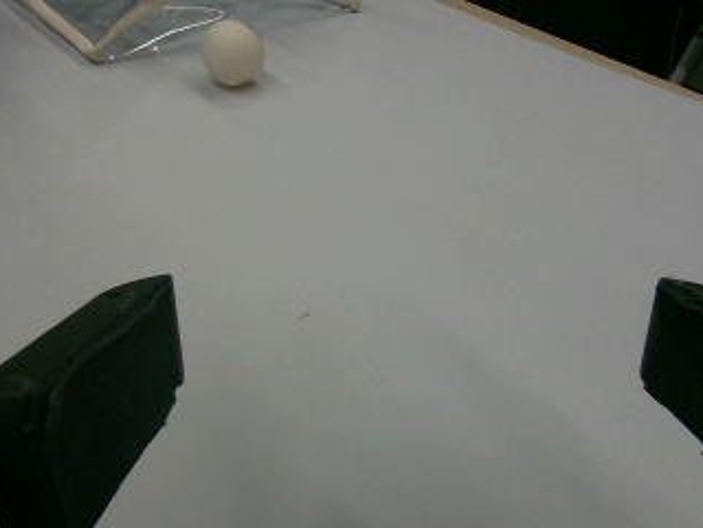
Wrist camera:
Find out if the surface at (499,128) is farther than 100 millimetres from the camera Yes
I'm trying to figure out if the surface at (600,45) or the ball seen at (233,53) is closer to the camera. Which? The ball seen at (233,53)
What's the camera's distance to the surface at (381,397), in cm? 17 centimetres
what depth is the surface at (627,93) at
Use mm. 374 millimetres
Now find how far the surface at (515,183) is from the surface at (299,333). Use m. 0.16 metres
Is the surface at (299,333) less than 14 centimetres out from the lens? No
